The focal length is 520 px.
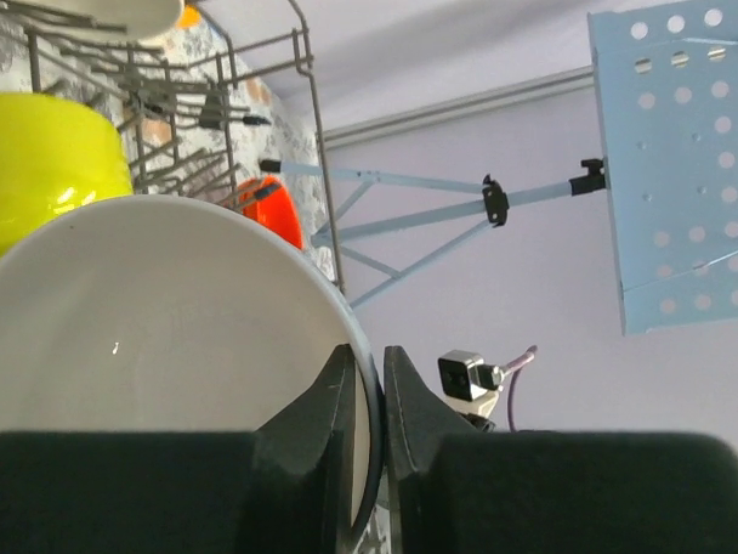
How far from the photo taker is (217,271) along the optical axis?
0.527ft

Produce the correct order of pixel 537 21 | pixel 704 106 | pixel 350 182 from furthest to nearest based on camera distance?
pixel 350 182 → pixel 537 21 → pixel 704 106

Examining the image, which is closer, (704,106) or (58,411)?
(58,411)

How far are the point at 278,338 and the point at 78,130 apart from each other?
14.2 centimetres

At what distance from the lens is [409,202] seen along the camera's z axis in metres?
0.960

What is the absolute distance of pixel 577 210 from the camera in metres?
0.873

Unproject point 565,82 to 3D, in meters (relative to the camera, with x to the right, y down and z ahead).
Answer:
(0.344, -0.342, 0.908)

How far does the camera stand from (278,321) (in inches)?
6.61

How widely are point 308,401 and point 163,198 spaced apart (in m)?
0.073

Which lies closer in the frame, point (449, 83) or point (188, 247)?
point (188, 247)

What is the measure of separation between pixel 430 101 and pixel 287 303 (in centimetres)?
85.5

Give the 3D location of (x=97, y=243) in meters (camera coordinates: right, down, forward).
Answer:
(-0.077, -0.009, 0.149)

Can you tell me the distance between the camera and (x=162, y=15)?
28.8 centimetres

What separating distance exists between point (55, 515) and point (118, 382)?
0.161 meters

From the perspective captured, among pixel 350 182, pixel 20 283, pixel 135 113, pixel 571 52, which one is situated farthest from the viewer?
pixel 350 182

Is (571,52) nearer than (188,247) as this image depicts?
No

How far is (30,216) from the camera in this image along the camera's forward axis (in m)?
0.209

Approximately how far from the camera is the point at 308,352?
0.166 m

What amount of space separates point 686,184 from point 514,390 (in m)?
0.425

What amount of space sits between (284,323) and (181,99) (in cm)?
44.7

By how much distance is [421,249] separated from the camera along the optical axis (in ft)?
3.095

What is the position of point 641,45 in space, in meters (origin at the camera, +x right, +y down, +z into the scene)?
(0.330, -0.280, 0.622)

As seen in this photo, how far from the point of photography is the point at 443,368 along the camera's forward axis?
51.1 centimetres
